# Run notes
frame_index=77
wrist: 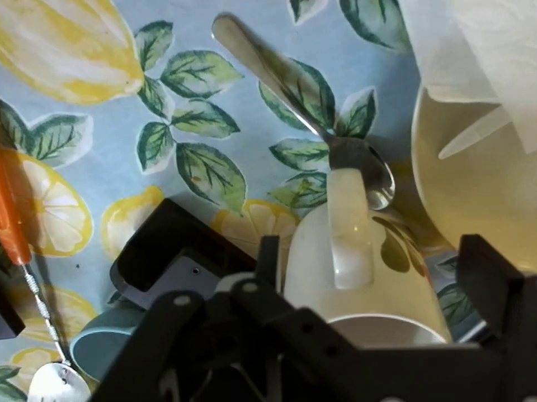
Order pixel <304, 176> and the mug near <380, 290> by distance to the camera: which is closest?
mug near <380, 290>
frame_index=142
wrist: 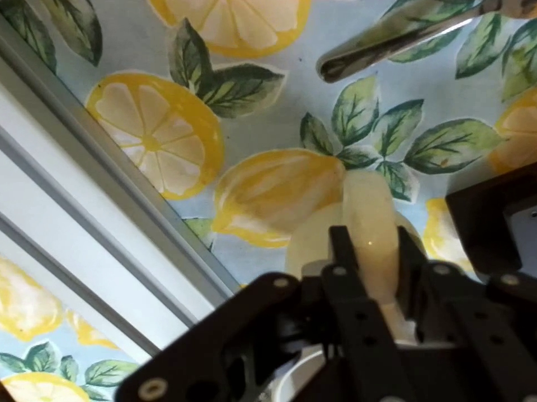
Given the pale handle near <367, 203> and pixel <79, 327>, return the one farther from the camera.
pixel <79, 327>
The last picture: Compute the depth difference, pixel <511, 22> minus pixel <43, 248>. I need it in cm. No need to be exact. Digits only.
-5
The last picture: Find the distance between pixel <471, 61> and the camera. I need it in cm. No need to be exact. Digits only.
20
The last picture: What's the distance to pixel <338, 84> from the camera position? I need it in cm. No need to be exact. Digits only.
21
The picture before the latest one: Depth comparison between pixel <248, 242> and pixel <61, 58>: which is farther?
pixel <248, 242>
